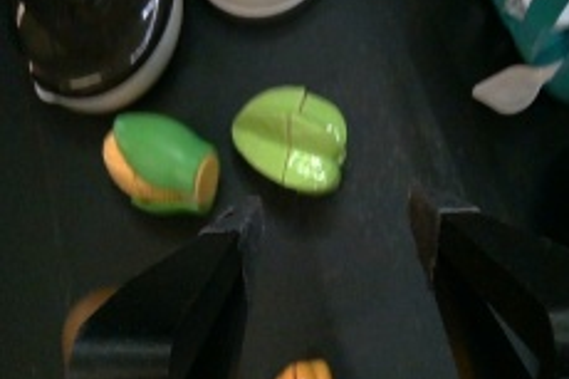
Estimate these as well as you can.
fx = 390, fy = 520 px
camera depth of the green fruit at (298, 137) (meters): 0.236
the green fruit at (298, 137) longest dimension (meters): 0.070
